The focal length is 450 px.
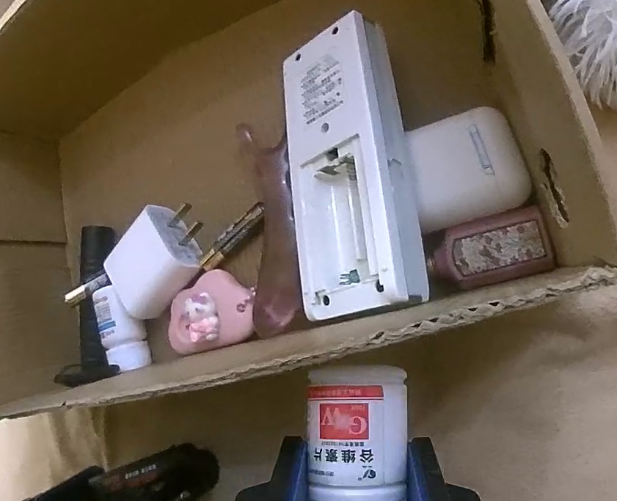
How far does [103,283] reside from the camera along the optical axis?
232mm

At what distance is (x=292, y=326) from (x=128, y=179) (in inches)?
5.57

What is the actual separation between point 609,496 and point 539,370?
5.3cm

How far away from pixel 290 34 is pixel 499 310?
18.9 centimetres

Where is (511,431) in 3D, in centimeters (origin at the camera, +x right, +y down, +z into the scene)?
(7.0, 6.1, 13.5)

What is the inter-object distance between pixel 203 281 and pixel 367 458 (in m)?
0.134

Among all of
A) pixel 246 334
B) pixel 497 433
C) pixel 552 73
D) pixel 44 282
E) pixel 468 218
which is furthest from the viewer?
pixel 44 282

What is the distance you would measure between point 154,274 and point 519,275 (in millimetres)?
161

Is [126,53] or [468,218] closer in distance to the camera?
[468,218]

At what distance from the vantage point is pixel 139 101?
255 mm

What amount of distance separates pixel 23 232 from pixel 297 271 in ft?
0.614

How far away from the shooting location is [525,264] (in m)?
0.151

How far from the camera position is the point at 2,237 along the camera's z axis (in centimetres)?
23.1

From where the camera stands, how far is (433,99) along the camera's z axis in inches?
7.13

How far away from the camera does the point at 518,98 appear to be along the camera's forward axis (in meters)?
0.129

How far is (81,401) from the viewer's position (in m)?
0.122

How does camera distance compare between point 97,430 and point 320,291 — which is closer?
point 320,291

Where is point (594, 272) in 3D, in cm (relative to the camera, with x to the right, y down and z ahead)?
(5.2, 0.2, 7.1)

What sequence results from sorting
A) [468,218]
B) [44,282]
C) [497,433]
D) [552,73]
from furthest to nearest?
1. [44,282]
2. [468,218]
3. [497,433]
4. [552,73]

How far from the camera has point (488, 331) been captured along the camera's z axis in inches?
6.05

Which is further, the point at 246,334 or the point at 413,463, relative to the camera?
the point at 246,334

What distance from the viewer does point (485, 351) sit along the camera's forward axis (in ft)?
0.496

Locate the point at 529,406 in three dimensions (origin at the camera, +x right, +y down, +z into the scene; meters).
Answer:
(0.076, 0.052, 0.136)
